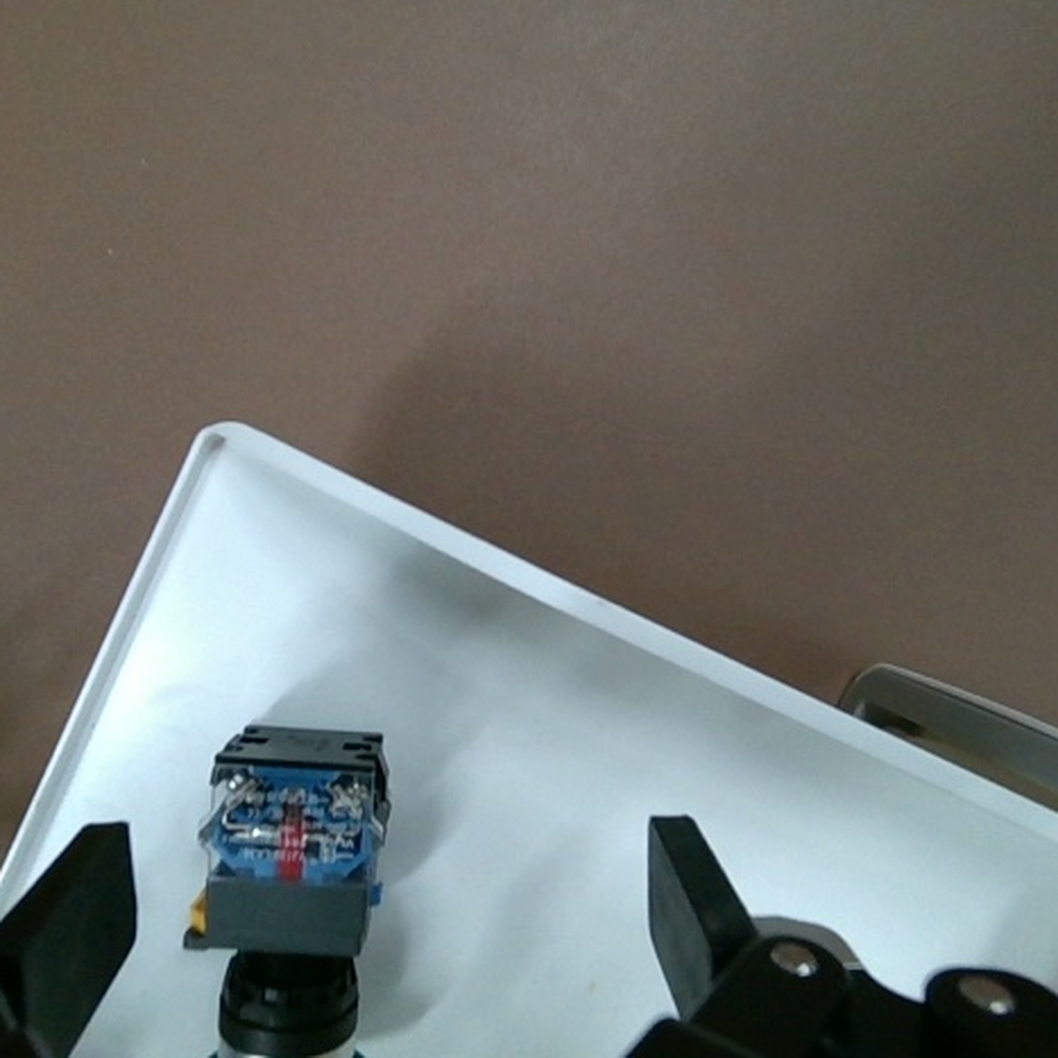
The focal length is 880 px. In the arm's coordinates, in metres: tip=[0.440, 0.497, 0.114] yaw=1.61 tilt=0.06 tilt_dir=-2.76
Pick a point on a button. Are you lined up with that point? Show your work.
Button: pixel (297, 841)
Going straight down, the gripper lands at: (408, 749)
Offset right in the image: about -0.020 m
Offset up in the image: about -0.005 m
Image right, in the arm's axes = (cos(yaw), sin(yaw)) = (cos(1.61), sin(1.61)) = (-0.039, 0.999)
Image up, in the arm's axes = (-sin(yaw), cos(yaw)) = (-0.999, -0.039)
Move = offset right * image right + offset up * image up = -0.020 * (-0.039, 0.999) + (-0.005) * (-0.999, -0.039) = (0.006, -0.020) m
Target = tip + move = (0.440, 0.497) + (0.006, -0.020) = (0.446, 0.477) m
Distance to move = sqrt(0.006^2 + (-0.020)^2) = 0.021 m
Lined up (within 0.02 m)? 0.021 >= 0.02, so no
